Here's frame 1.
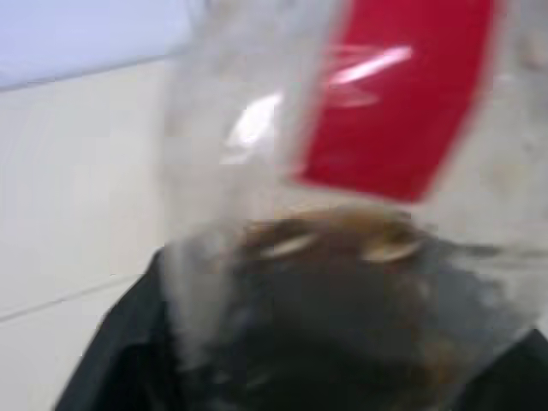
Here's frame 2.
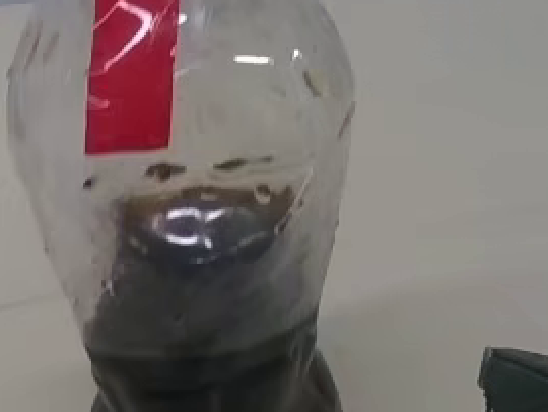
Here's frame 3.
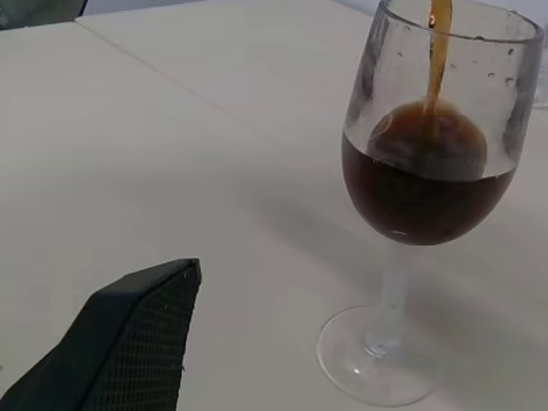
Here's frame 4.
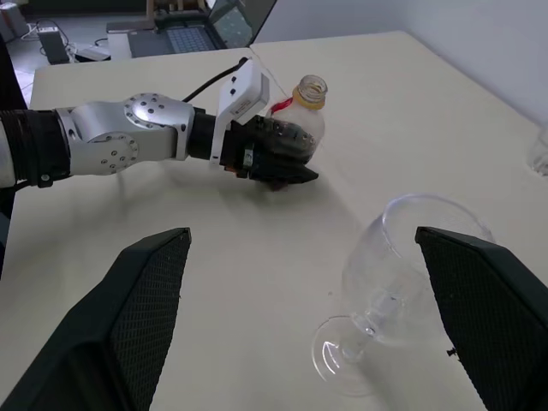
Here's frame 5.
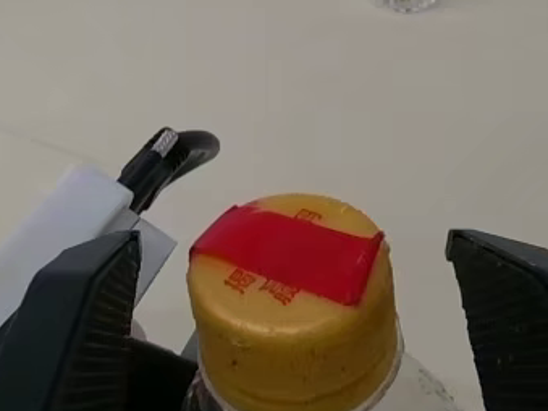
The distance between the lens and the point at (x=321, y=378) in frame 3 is 277 mm.
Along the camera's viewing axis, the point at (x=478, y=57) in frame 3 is 171 mm out.
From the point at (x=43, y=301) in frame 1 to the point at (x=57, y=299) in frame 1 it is 8 mm.
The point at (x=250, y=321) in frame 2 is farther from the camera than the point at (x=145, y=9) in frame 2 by 24 mm.
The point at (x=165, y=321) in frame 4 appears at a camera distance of 81 mm.
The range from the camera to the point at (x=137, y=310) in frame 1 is 66 mm.
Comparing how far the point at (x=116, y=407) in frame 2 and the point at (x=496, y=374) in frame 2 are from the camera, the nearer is the point at (x=496, y=374) in frame 2.
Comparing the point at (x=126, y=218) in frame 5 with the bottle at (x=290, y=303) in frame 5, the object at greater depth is the point at (x=126, y=218) in frame 5.
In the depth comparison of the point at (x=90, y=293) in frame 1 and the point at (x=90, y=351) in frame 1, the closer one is the point at (x=90, y=351) in frame 1.
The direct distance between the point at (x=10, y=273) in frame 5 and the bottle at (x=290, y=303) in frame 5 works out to 73 mm.
